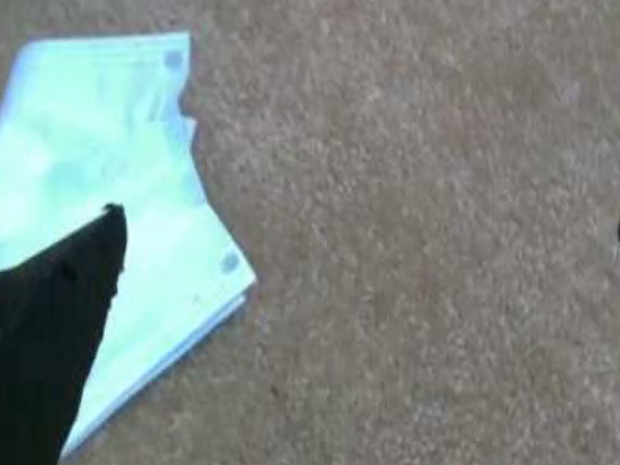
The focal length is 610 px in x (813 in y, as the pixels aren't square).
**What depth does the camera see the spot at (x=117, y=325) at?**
Approx. 9.2 inches.

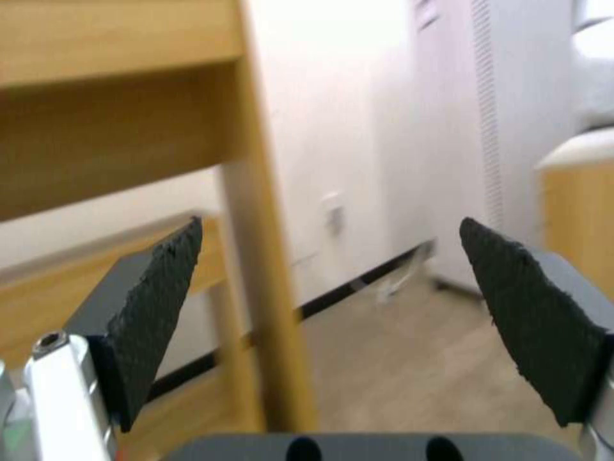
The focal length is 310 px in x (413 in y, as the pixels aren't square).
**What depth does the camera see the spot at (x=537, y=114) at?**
Approx. 51.2 inches.

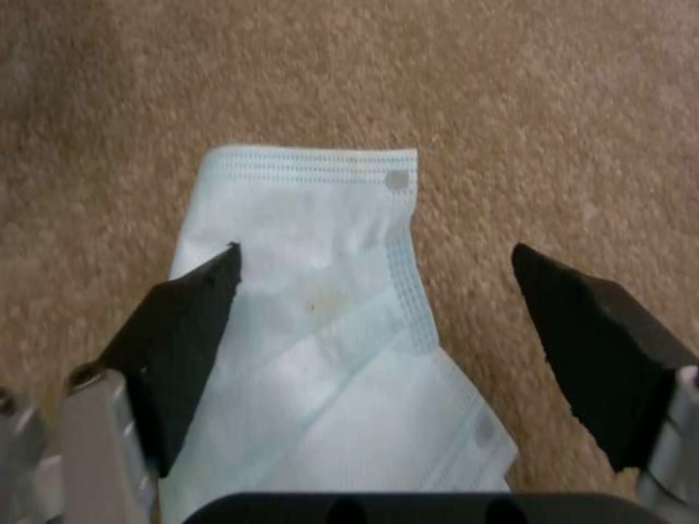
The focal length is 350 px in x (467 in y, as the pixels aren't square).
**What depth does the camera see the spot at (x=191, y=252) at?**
Approx. 5.2 inches.

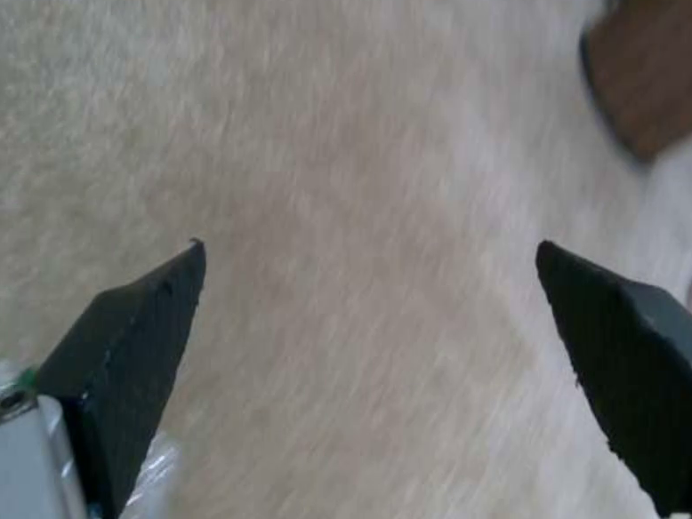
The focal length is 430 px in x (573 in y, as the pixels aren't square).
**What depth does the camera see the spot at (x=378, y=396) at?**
Approx. 14.3 inches.

